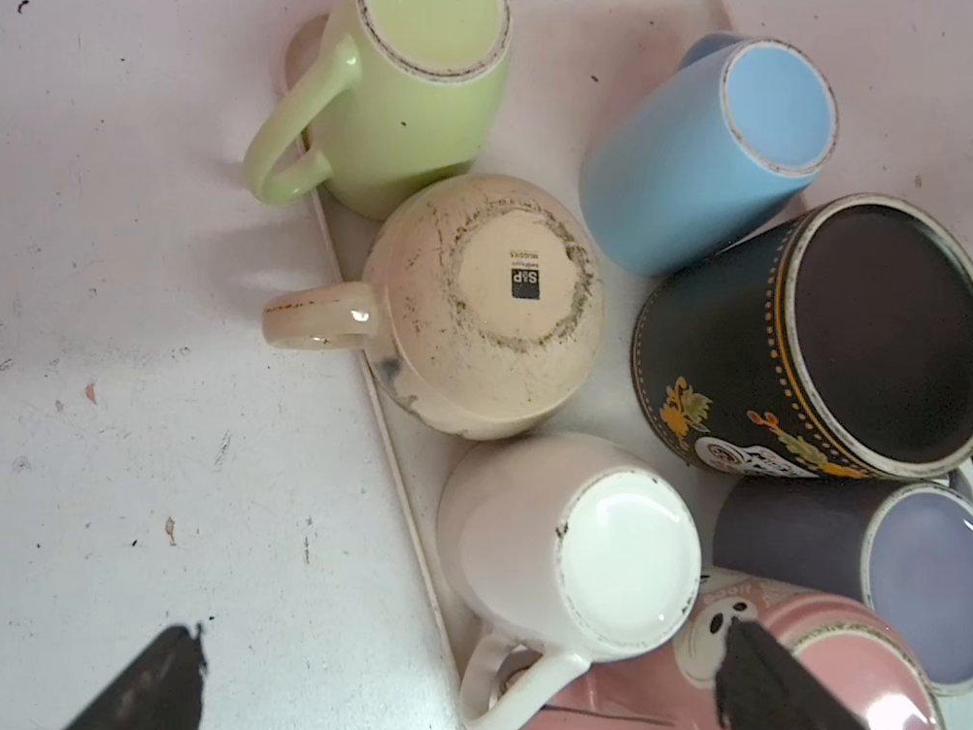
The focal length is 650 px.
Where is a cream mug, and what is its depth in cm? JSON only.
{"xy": [472, 312], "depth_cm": 22.7}
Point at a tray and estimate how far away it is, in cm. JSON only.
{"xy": [608, 20], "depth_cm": 38.1}
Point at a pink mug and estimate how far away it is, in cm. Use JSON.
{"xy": [634, 715], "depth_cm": 22.0}
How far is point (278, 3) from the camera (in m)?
0.33
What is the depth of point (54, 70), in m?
0.30
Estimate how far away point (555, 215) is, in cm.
24.6
